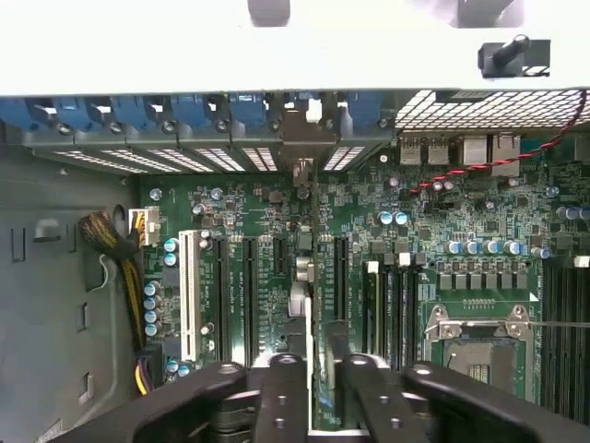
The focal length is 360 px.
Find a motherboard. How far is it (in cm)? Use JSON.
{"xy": [430, 272], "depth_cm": 24.8}
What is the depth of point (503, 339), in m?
0.25
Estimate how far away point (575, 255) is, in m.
0.24
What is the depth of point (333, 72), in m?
0.10
